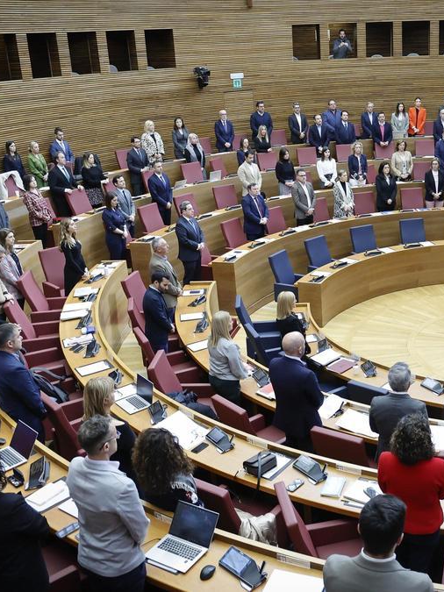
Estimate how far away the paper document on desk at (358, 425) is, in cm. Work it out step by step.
Endpoints: (334, 422), (377, 435)
Actual size ≈ 35.0 cm
Apparent size = √((377 − 334)² + (435 − 422)²) = 45 px
Focal length ≈ 700 px
Distance from the camera = focal length × actual size ÷ apparent size = 700 × 35.0 ÷ 45 = 544.4 cm
